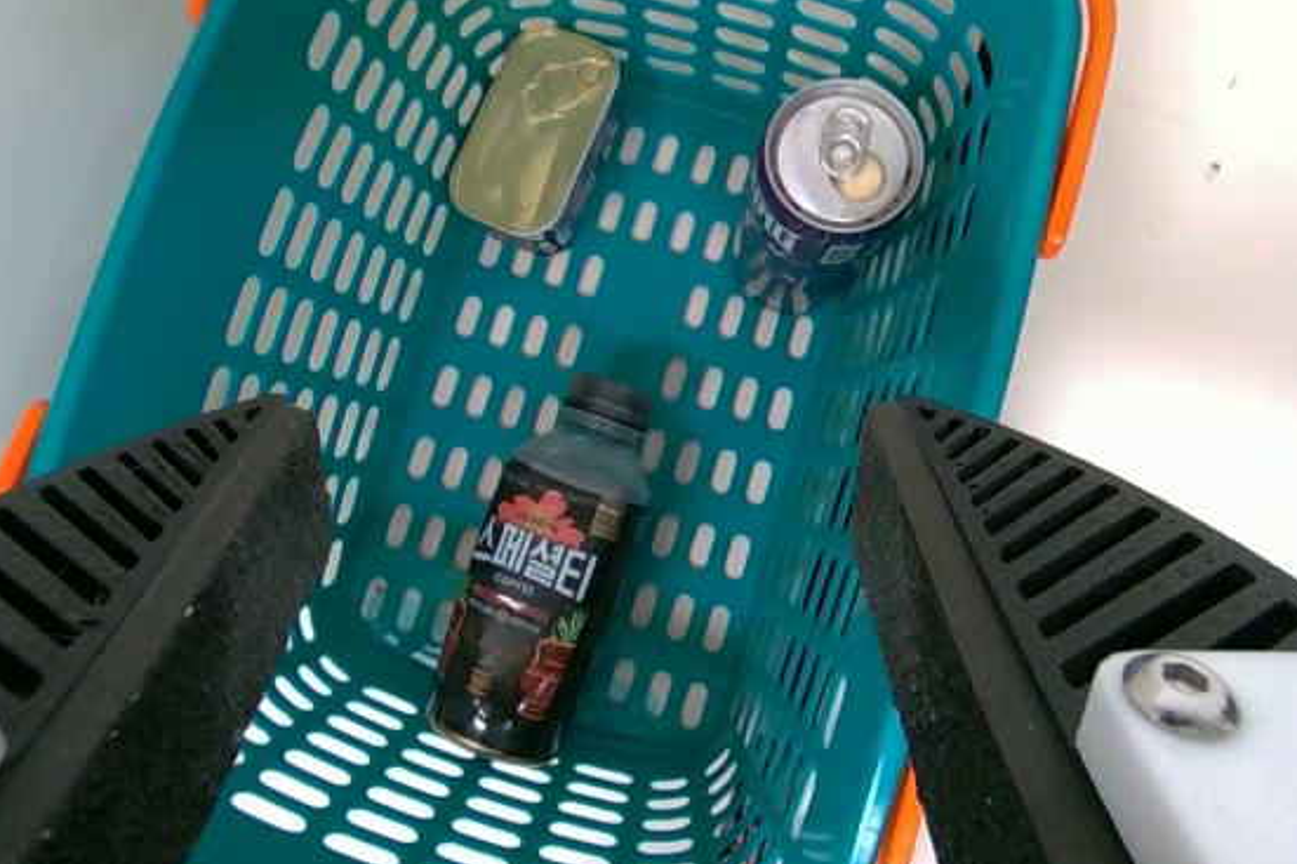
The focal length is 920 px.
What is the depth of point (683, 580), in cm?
44.4
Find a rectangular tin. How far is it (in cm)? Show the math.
Pixel: (535, 130)
Endpoints: (495, 233), (581, 37)
Apparent size = sqrt((581 - 495)^2 + (233 - 37)^2) = 214 px
Actual size ≈ 10.4 cm
Depth = focal length * actual size / apparent size = 920 * 10.4 / 214 = 44.7 cm
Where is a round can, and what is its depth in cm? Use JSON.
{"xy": [839, 161], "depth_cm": 31.5}
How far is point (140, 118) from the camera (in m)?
0.360
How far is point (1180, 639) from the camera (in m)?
0.076
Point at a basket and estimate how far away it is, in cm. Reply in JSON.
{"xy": [147, 295], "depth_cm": 27.8}
